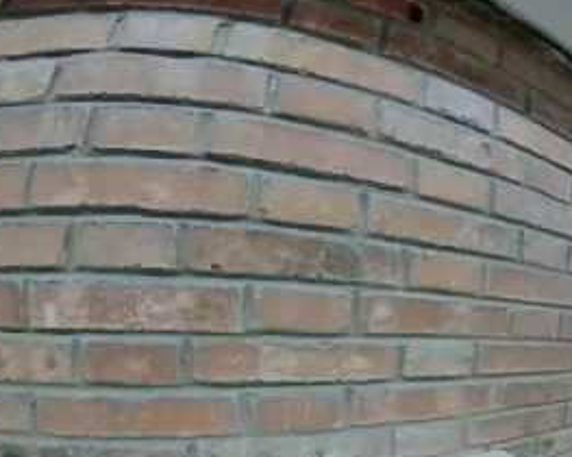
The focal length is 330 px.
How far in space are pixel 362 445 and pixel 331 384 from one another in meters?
0.097

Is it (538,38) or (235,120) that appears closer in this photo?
(235,120)

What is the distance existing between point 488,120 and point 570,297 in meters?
0.328

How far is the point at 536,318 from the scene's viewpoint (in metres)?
0.394

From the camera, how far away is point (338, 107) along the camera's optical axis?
0.396 m

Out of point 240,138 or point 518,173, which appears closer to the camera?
point 240,138

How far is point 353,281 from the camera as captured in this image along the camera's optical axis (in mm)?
373

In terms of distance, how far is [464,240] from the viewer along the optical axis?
394 mm

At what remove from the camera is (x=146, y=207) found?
0.364 metres

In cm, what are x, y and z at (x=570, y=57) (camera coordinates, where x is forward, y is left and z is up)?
(45.8, -46.6, 36.1)

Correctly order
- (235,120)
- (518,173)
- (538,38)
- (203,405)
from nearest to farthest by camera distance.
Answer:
(203,405) → (235,120) → (518,173) → (538,38)

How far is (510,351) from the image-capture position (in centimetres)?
38.3

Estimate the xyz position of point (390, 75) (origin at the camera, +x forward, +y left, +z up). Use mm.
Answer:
(409, -116, 198)

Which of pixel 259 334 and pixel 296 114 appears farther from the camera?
pixel 296 114

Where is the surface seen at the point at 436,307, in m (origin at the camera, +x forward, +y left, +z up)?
(0.379, -0.186, -0.095)

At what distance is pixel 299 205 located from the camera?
37.8cm

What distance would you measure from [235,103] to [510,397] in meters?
0.548

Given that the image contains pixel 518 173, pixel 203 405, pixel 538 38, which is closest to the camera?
pixel 203 405

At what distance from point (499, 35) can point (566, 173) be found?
24.9cm

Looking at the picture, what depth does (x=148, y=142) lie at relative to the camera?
0.372 metres

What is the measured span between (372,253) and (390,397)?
184 mm

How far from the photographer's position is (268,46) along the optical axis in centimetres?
39.6

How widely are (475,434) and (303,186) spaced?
42.4cm
